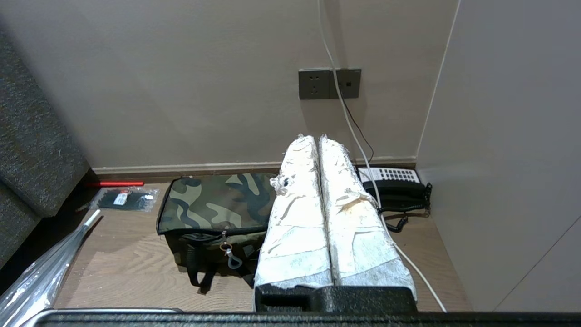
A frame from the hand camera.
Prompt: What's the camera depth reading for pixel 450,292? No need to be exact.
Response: 74 cm.

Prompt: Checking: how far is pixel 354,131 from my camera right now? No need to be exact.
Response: 95 cm.

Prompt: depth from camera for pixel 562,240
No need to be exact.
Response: 45 cm.

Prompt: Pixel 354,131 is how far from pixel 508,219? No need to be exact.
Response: 49 cm.

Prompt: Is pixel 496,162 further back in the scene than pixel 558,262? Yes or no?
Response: Yes.

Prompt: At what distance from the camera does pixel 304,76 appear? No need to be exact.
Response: 83 cm.

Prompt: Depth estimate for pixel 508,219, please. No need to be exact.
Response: 57 cm.

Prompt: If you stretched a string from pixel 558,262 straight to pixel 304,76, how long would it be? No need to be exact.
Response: 67 cm.

